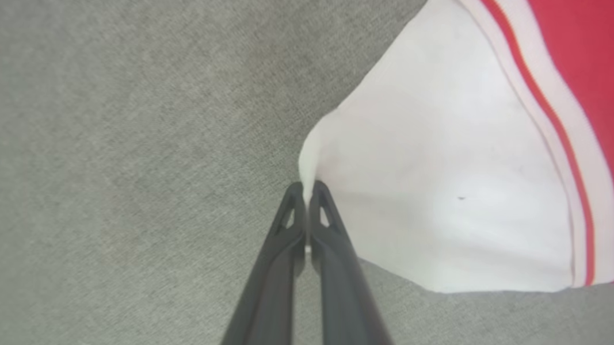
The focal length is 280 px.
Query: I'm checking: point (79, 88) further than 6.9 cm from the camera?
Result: yes
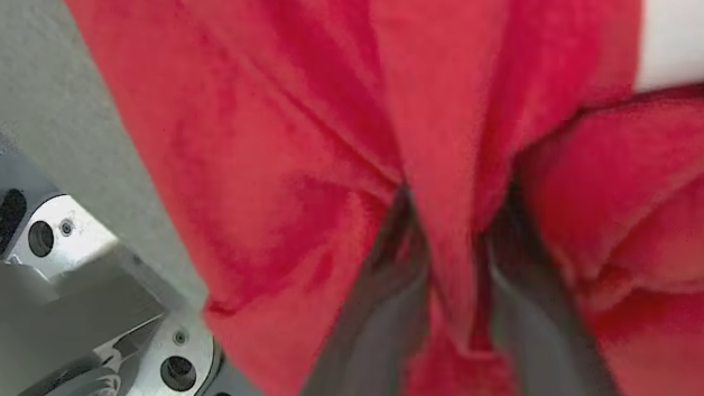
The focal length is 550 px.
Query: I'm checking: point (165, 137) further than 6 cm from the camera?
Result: yes
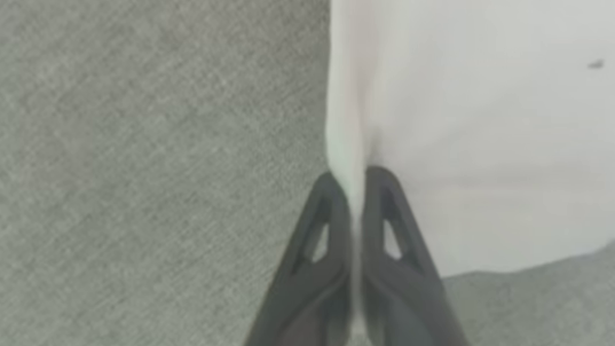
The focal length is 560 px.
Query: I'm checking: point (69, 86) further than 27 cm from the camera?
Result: no
